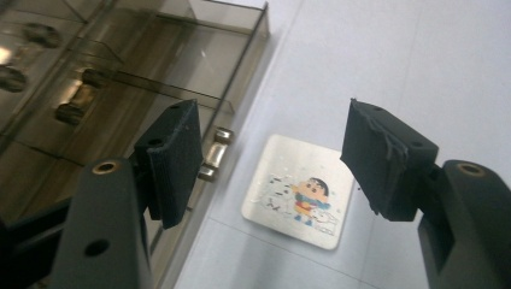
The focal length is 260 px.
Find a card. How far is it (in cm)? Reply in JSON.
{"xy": [297, 199], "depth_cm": 15.7}
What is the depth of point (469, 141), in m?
0.156
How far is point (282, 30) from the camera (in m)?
0.212
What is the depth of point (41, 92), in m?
0.130
